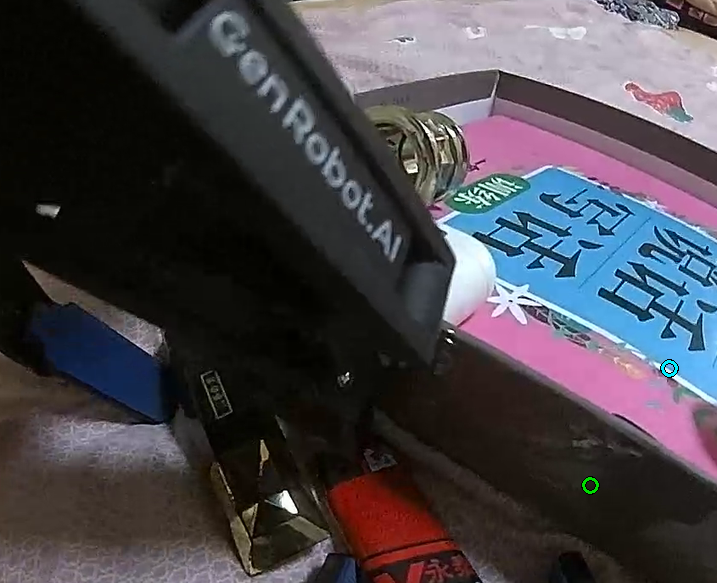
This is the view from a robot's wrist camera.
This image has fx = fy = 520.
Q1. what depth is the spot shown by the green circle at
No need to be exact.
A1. 3 inches

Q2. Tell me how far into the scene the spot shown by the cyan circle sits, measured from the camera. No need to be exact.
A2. 5 inches

